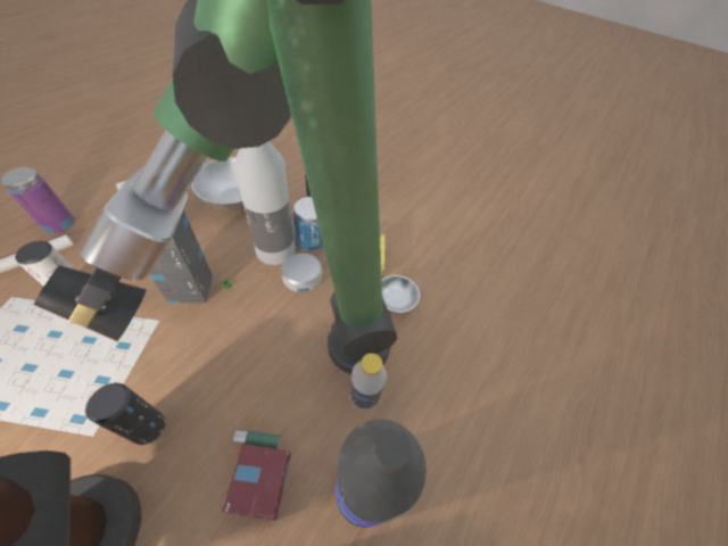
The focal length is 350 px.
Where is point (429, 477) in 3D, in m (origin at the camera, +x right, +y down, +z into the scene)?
(0.102, 0.320, 0.553)

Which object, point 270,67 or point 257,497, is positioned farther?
point 257,497

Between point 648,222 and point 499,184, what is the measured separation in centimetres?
40.8

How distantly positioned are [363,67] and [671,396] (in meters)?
0.806

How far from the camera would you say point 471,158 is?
109.0 centimetres

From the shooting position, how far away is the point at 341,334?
22.21 inches

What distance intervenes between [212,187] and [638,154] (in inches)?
52.86

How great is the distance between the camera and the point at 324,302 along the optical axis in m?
0.735

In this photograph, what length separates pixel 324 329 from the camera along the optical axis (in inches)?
27.44

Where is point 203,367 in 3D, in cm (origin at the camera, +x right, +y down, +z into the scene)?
(-28.8, 17.0, 63.2)

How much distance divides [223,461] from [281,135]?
898 mm

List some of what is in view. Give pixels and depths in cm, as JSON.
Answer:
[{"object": "can", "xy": [125, 413], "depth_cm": 46.4}, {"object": "jar", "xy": [306, 225], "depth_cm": 74.9}, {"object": "cup", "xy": [104, 321], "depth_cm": 37.1}]

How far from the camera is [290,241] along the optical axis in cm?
76.4

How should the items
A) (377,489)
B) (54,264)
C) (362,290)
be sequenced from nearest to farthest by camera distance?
(377,489), (362,290), (54,264)

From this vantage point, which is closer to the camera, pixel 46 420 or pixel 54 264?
pixel 46 420

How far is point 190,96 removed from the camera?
0.890 ft

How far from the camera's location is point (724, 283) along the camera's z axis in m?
0.848

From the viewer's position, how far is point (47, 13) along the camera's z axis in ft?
4.996
